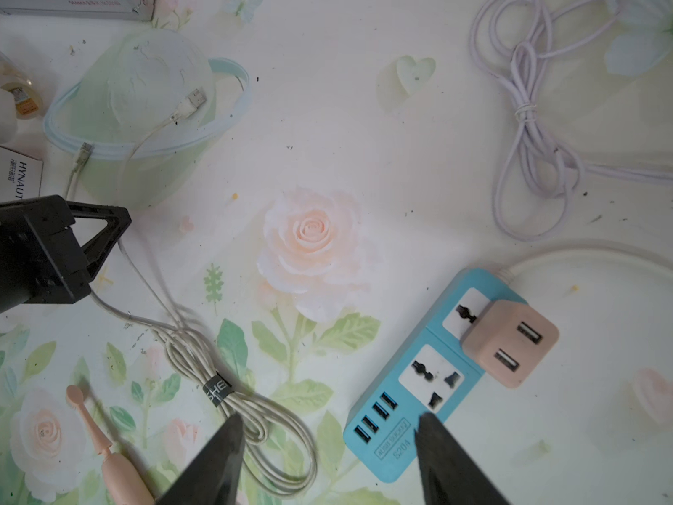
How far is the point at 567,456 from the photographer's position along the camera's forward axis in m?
0.207

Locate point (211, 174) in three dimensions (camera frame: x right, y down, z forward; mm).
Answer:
(-130, -74, 293)

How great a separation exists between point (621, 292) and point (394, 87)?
23.5 cm

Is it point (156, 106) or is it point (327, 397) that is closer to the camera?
point (327, 397)

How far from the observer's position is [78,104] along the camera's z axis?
1.105 ft

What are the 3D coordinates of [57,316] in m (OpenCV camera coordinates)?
(-0.320, 0.069, 0.314)

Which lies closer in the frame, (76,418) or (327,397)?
(327,397)

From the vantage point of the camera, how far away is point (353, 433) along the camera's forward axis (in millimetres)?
210

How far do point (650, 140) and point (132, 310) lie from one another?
0.478 m

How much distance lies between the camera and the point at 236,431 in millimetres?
82

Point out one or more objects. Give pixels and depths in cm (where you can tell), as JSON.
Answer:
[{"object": "blue power strip", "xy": [411, 402], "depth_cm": 20.4}, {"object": "lavender cable", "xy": [537, 131]}, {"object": "pink USB cube", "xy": [509, 343], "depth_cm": 15.6}]

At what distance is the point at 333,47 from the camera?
0.279m

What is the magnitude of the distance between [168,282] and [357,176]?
0.717 feet

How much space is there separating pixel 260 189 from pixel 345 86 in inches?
4.76

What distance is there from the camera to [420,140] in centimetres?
25.3

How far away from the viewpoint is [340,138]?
0.268 m

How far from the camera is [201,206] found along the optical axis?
29.2 cm

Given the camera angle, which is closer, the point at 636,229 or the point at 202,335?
the point at 636,229
